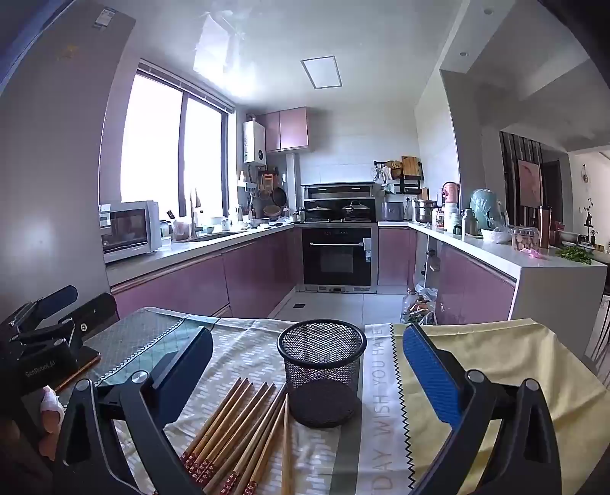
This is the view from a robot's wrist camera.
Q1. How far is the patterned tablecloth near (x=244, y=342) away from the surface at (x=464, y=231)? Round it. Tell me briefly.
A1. distance from the patterned tablecloth near (x=244, y=342) to the surface at (x=464, y=231) is roughly 4 feet

